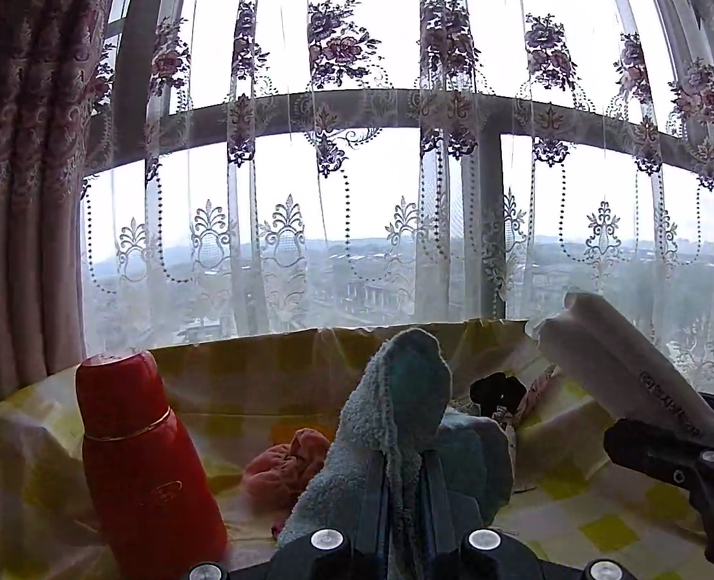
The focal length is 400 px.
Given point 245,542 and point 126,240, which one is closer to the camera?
point 245,542

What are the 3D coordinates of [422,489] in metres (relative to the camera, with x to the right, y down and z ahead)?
(0.016, 0.051, 0.091)

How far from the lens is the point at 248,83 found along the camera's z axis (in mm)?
621

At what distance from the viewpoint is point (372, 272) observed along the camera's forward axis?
2.334ft

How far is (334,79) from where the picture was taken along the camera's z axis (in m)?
0.619

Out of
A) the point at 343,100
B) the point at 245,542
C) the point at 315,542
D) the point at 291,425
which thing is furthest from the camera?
the point at 343,100

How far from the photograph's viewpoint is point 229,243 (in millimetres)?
677

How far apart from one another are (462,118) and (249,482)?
2.179 ft

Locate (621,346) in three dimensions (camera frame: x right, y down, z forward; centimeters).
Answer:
(10.0, 1.8, 12.7)

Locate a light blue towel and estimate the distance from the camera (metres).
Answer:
(372, 421), 0.110 metres

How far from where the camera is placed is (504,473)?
12.7 centimetres

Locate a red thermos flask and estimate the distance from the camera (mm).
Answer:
(142, 466), 288 mm

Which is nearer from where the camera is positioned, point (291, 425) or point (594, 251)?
point (291, 425)

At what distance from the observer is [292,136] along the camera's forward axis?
0.692 m

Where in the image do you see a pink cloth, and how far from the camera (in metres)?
(291,466), 0.447 metres

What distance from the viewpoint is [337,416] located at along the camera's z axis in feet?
1.946

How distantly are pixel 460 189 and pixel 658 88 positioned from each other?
60.0 cm

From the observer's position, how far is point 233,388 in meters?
0.607

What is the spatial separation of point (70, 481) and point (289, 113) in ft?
2.239

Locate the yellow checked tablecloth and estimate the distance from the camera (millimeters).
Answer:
[634, 524], 305 millimeters

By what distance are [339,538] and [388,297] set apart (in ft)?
2.124
